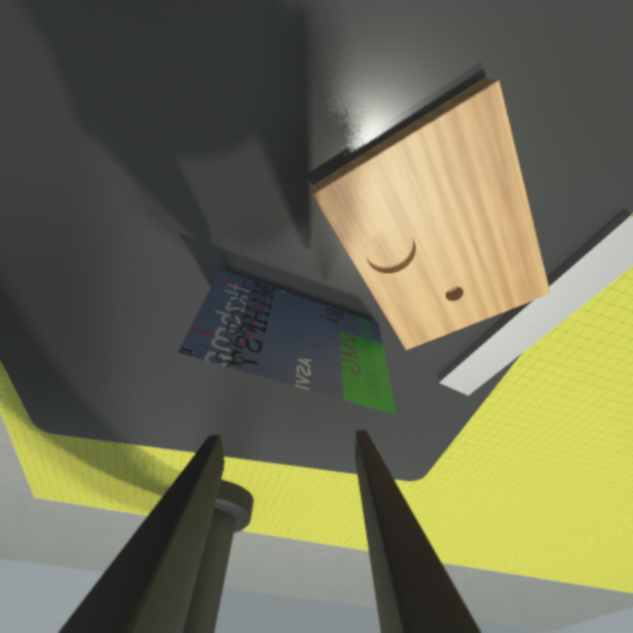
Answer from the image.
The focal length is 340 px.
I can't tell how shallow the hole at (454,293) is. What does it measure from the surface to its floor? about 0.8 centimetres
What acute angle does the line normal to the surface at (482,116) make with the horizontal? about 90°
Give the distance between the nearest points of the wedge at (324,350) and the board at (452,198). about 1.0 centimetres
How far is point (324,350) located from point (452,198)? about 9.8 centimetres
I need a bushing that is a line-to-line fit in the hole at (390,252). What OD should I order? about 2.6 centimetres
